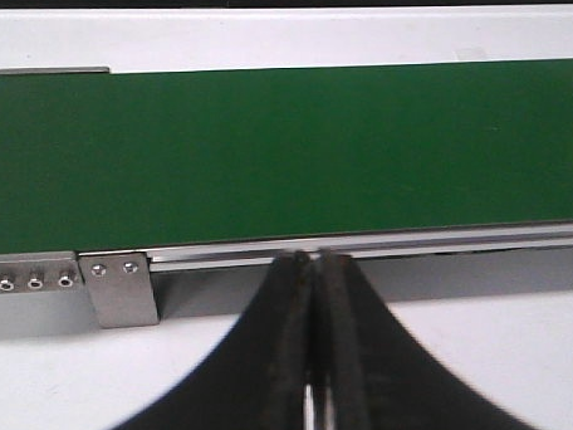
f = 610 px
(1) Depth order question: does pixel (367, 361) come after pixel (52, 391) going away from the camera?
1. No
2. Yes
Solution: 1
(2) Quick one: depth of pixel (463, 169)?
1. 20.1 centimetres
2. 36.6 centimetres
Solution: 2
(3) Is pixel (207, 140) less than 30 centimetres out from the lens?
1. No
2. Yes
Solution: 1
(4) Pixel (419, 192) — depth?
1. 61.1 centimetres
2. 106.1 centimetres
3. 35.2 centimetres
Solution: 3
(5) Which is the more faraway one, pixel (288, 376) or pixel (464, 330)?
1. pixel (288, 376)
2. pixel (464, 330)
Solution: 2
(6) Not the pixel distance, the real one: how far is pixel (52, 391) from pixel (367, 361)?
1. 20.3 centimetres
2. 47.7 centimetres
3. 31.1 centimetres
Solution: 3
